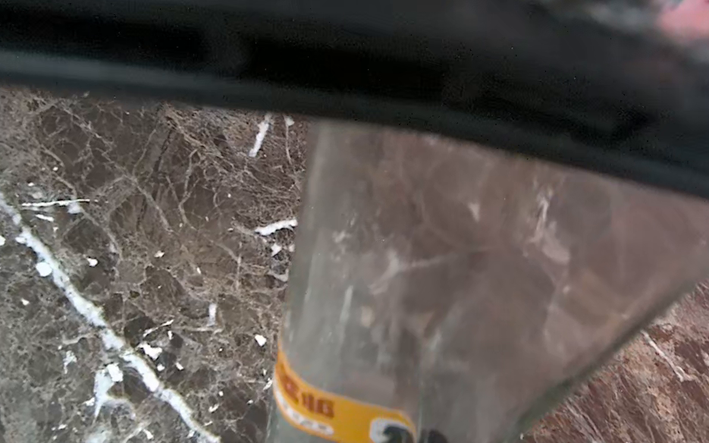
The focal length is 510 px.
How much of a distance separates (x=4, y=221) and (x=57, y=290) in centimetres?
4.8

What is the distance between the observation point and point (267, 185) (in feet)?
1.09

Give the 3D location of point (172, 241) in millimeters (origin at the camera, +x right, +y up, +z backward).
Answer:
(-99, -9, -300)

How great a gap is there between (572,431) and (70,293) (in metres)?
0.28

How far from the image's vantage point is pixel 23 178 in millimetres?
301

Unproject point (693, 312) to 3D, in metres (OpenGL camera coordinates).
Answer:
(0.252, -0.063, -0.360)

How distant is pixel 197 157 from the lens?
1.094ft

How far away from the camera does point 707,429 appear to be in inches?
12.32

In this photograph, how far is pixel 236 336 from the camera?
28.1 cm

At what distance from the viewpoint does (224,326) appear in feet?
0.93

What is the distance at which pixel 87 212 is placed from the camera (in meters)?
0.30

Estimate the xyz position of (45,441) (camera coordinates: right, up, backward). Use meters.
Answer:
(-0.128, -0.085, -0.242)

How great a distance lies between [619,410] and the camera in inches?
12.06

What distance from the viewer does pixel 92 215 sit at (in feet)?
0.98
